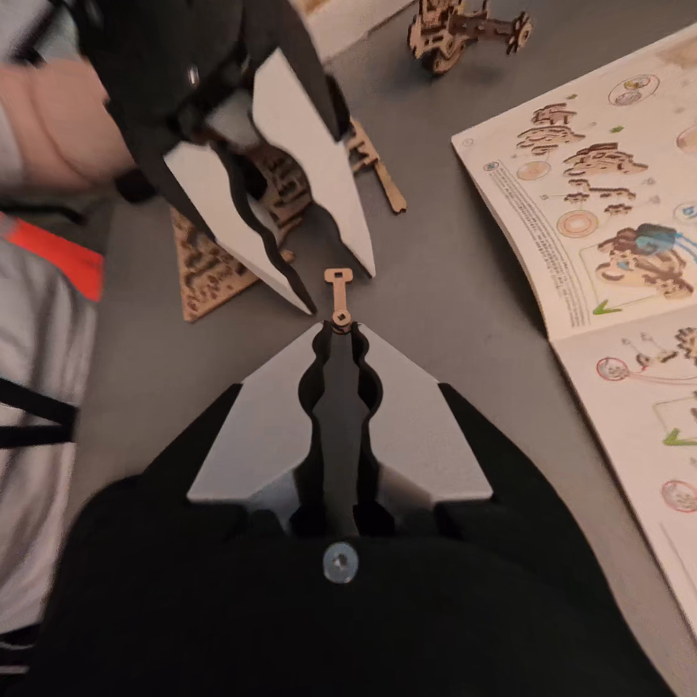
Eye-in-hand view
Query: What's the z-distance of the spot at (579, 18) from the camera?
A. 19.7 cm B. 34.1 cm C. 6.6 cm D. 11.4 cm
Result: A. 19.7 cm
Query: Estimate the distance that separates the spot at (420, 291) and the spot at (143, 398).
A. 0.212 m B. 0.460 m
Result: A. 0.212 m
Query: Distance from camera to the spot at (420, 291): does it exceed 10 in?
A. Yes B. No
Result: B. No
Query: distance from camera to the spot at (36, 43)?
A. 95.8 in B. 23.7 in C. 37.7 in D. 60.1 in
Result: B. 23.7 in
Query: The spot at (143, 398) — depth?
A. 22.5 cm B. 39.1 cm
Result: A. 22.5 cm
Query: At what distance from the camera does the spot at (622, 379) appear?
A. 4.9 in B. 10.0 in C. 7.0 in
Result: A. 4.9 in
